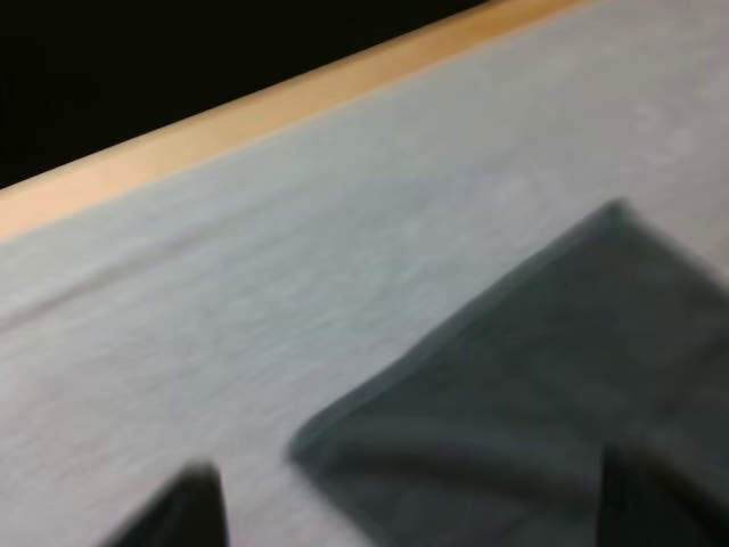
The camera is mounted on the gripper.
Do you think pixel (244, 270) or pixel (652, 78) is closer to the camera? pixel (244, 270)
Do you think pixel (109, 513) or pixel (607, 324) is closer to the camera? pixel (109, 513)
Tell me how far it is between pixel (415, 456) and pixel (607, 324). about 5.3 inches
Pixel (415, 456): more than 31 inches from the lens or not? no
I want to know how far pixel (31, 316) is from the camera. about 15.7 inches
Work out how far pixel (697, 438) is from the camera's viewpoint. about 14.8 inches
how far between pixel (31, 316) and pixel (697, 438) about 14.8 inches
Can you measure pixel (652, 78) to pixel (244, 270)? about 12.0 inches
